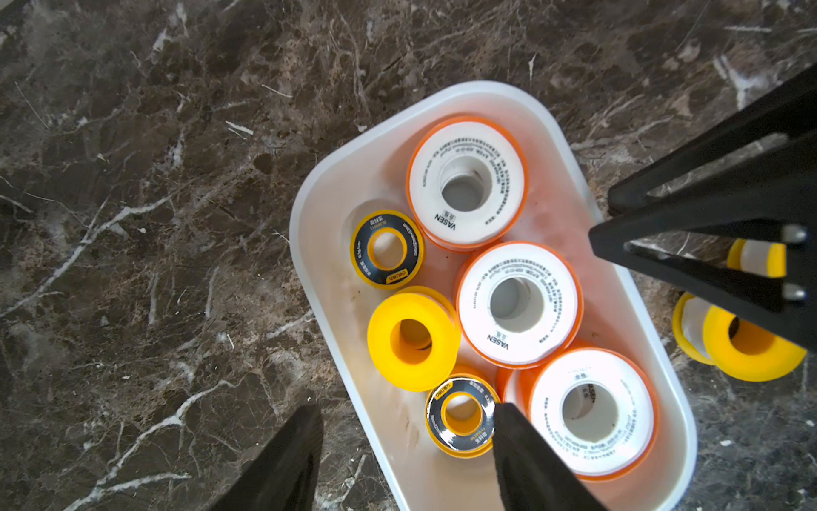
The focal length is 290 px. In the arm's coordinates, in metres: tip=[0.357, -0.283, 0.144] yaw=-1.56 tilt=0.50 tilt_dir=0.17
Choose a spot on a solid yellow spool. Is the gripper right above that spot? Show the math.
Solid yellow spool: pixel (415, 364)
Spot straight below the gripper: (418, 336)
Error right in the picture: about -0.001 m
Error up in the picture: about -0.012 m
Picture right, in the arm's axes = (cos(yaw), sin(yaw)) = (cos(-1.56), sin(-1.56)) = (0.011, -1.000)
Picture up, in the arm's axes = (-sin(yaw), cos(yaw)) = (1.000, 0.011)
Move = error right * picture right + error up * picture up = -0.001 * (0.011, -1.000) + (-0.012) * (1.000, 0.011) = (-0.012, 0.001) m
Target = tip + move = (0.357, -0.283) + (-0.012, 0.001) = (0.345, -0.282) m
Length of the move = sqrt((-0.012)^2 + 0.001^2) = 0.012 m
Lined up (within 0.02 m)? 0.012 < 0.02, so yes
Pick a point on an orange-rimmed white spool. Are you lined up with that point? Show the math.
Orange-rimmed white spool: pixel (466, 176)
Spot straight below the gripper: (418, 336)
Error right in the picture: about 0.033 m
Error up in the picture: about 0.102 m
Picture right, in the arm's axes = (cos(yaw), sin(yaw)) = (cos(-1.56), sin(-1.56)) = (0.011, -1.000)
Picture up, in the arm's axes = (-sin(yaw), cos(yaw)) = (1.000, 0.011)
Move = error right * picture right + error up * picture up = 0.033 * (0.011, -1.000) + 0.102 * (1.000, 0.011) = (0.102, -0.032) m
Target = tip + move = (0.357, -0.283) + (0.102, -0.032) = (0.459, -0.315) m
Length of the move = sqrt(0.102^2 + (-0.032)^2) = 0.107 m
Lined up (within 0.02 m)? 0.107 >= 0.02, so no
